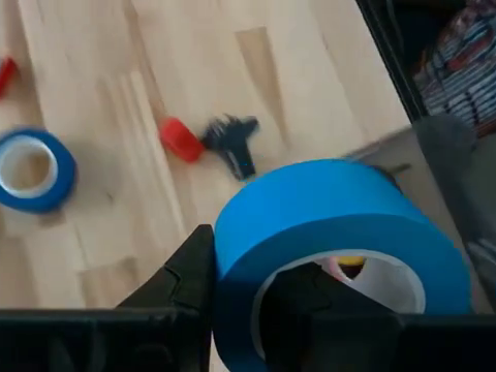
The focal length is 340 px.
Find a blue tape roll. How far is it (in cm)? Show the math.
Position in the image: (33, 202)
Edges: (18, 209), (42, 131)
Size in the image = sqrt((42 - 18)**2 + (209 - 131)**2) = 82 px
True size ~ 6.0 cm
Depth = focal length * true size / size in the image = 340 * 6.0 / 82 = 24.9 cm
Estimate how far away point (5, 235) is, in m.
0.254
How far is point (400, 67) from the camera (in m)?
0.327
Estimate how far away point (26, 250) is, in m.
0.253
